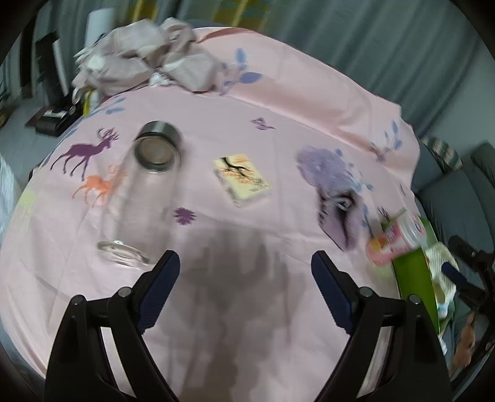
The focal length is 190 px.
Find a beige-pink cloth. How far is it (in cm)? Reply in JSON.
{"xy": [244, 327], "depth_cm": 15.7}
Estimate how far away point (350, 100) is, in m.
0.483
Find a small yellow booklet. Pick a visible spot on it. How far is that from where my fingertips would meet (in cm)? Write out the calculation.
Where the fingertips would meet: at (247, 251), depth: about 13.1 cm
Small yellow booklet: at (239, 176), depth: about 24.4 cm
Ahead = object depth - fingertip depth = 24.4 - 13.1 = 11.3 cm
Right of the fingertips: about -1.0 cm
Down from the fingertips: about -6.8 cm
Total distance = sqrt(ahead^2 + right^2 + down^2) = sqrt(11.3^2 + (-1.0)^2 + (-6.8)^2) = 13.2 cm
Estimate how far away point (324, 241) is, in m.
0.260
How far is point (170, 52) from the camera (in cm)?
31.7
